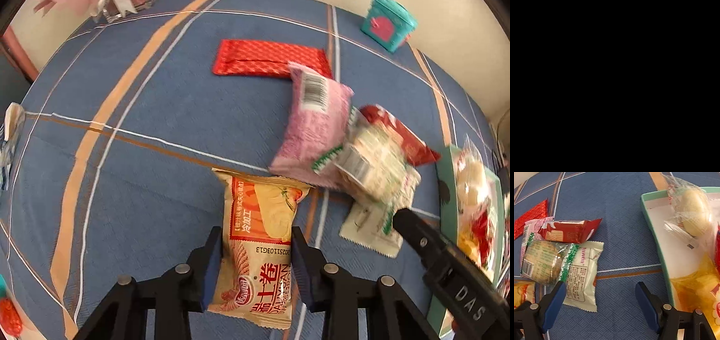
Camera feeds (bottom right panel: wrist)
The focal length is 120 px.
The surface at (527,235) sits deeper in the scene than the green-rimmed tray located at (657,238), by 0.026 meters.
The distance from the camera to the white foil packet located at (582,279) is 0.127 meters.
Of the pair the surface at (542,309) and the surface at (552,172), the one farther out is the surface at (552,172).
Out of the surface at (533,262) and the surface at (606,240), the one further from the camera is the surface at (606,240).
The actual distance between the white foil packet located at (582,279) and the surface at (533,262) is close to 0.064 meters.
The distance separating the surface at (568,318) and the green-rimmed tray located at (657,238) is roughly 0.144 meters.
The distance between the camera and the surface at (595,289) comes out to 0.139 meters.
